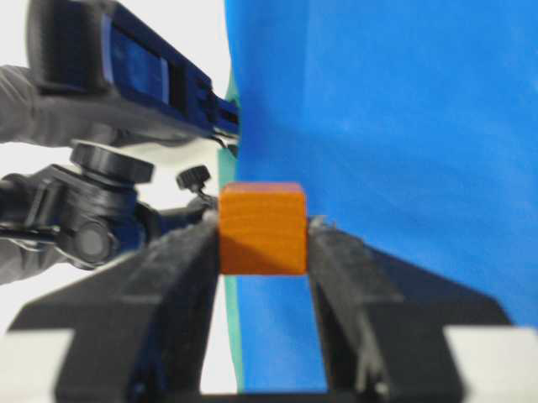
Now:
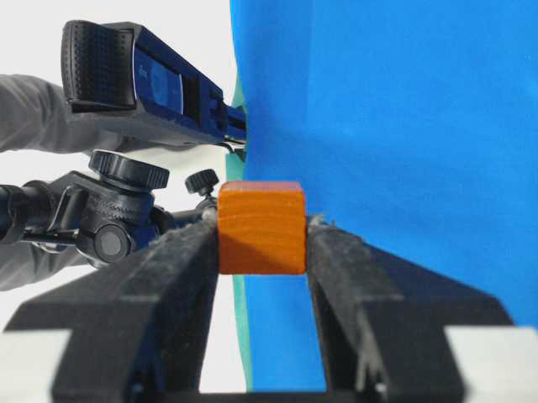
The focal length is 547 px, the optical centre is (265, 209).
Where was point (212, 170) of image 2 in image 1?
[204, 167]
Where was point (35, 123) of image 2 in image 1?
[23, 116]
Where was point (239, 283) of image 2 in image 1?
[231, 285]
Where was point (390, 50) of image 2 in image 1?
[389, 44]
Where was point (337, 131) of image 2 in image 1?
[333, 128]
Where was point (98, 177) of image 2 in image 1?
[79, 171]
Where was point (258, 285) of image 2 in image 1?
[251, 287]
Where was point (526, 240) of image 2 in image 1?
[528, 243]
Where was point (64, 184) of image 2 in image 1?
[43, 178]
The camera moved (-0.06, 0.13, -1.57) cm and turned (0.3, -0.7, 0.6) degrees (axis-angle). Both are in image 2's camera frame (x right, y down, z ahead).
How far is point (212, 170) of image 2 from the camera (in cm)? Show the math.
Same point in image 1: (204, 167)
Lens distortion: small
With the camera's turn undone = (204, 167) rotated by (-0.3, 0.7, -0.6) degrees = (210, 171)
Disparity in x = 210 - 212 = -2 px, too small to triangulate
Estimated depth ≈ 45.7 cm
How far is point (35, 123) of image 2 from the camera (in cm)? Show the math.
Same point in image 1: (23, 116)
Lens distortion: small
With the camera's turn undone = (23, 116) rotated by (-0.3, 0.7, -0.6) degrees = (30, 122)
Disparity in x = 30 - 35 = -5 px, too small to triangulate
Estimated depth ≈ 80.1 cm
